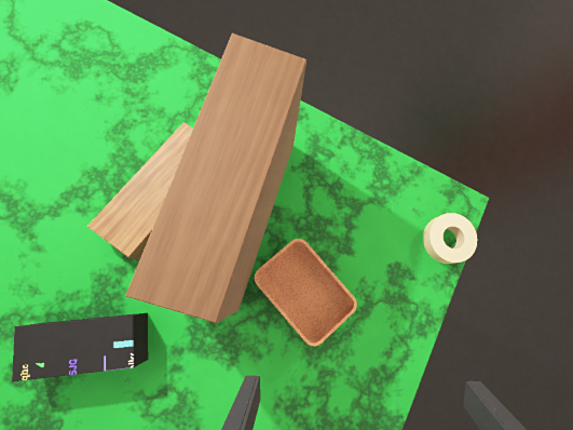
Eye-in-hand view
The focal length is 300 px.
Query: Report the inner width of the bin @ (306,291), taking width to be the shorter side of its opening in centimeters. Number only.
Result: 7.4
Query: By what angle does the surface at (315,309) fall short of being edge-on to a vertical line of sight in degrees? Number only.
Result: 90
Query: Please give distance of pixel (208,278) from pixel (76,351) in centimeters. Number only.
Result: 21.5
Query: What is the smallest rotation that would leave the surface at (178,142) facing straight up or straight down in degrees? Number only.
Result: 0
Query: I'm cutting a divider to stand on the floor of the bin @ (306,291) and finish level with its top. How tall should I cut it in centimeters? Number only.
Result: 3.0
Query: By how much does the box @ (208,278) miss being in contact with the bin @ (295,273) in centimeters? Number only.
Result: 0.8
